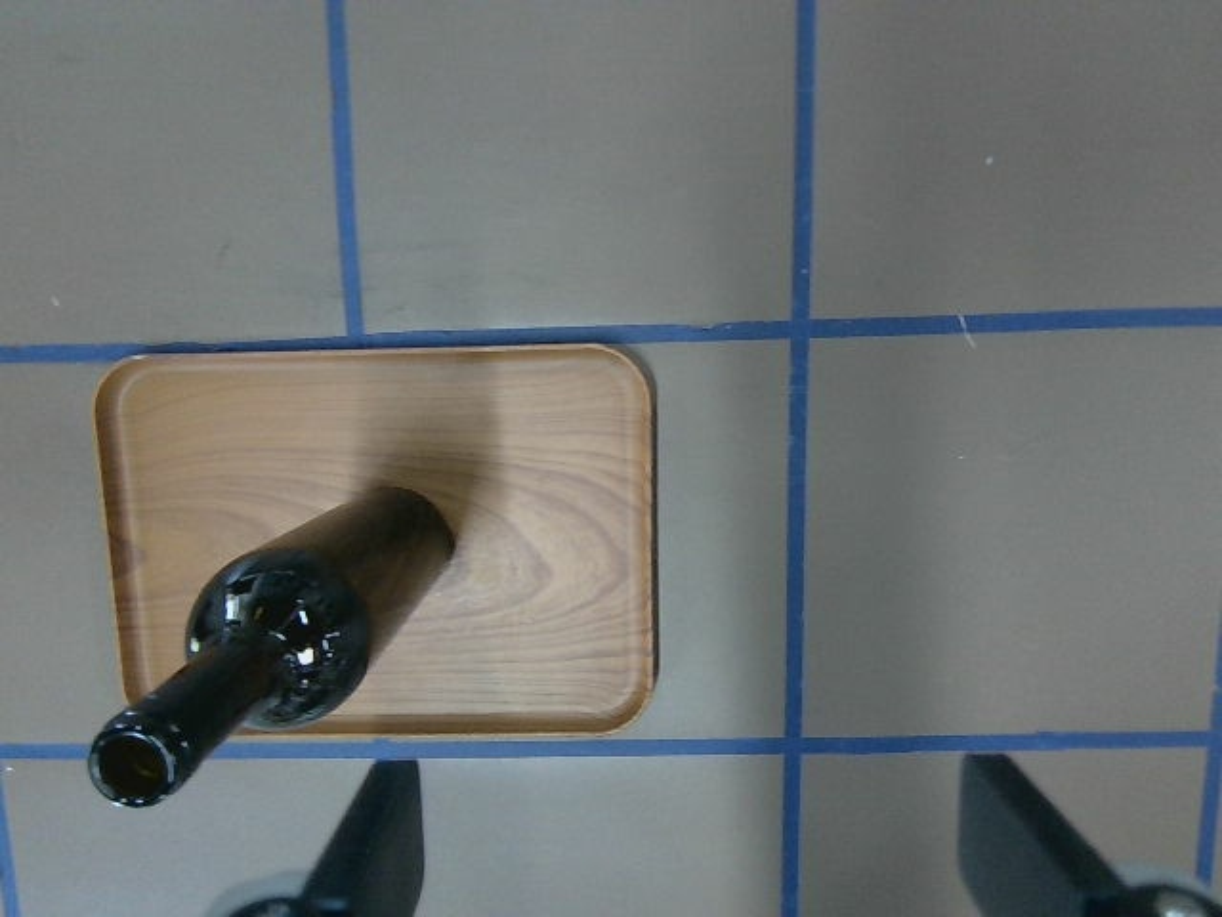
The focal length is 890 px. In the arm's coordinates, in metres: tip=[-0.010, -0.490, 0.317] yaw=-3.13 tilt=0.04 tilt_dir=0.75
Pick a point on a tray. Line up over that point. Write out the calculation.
Tray: pixel (527, 440)
Spot straight below the gripper: (659, 480)
Offset right in the picture ≈ -0.074 m
Offset up in the picture ≈ 0.025 m
Picture right, in the arm's axes = (cos(yaw), sin(yaw)) = (cos(-3.13), sin(-3.13)) = (-1.000, -0.012)
Picture up, in the arm's axes = (-sin(yaw), cos(yaw)) = (0.012, -1.000)
Move = offset right × picture right + offset up × picture up = -0.074 × (-1.000, -0.012) + 0.025 × (0.012, -1.000) = (0.074, -0.024) m
Goal = tip + move = (-0.010, -0.490) + (0.074, -0.024) = (0.064, -0.514) m
Length of the move = √(0.074² + (-0.024)²) = 0.078 m
Already lined up (within 0.02 m)? 0.078 ≥ 0.02, so no
